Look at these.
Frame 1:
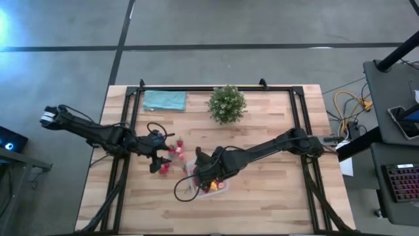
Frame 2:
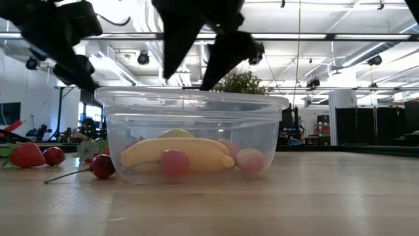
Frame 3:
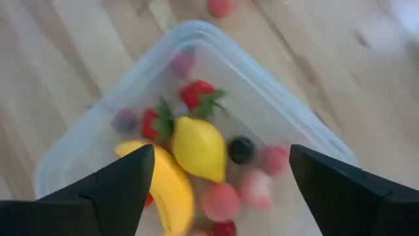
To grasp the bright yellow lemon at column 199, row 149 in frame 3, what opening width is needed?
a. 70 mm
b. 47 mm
b. 47 mm
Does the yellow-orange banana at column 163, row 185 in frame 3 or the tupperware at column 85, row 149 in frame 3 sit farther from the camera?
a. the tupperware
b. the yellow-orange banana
a. the tupperware
